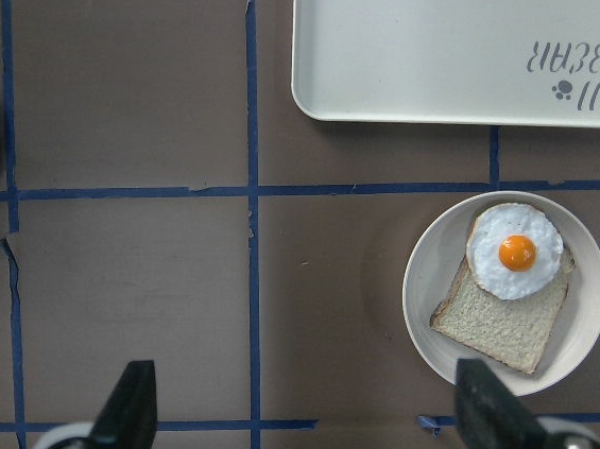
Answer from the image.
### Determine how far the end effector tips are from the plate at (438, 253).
Approximately 36.6 cm

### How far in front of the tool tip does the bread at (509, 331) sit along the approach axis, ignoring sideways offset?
Approximately 30.8 cm

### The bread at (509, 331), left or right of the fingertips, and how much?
22.7 cm to the right

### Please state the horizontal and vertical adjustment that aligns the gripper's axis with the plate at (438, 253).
16.1 cm to the right, then 3.4 cm down

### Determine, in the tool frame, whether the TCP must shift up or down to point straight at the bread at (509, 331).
Down

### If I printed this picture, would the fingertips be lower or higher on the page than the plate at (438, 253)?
Lower

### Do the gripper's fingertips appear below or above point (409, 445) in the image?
Above

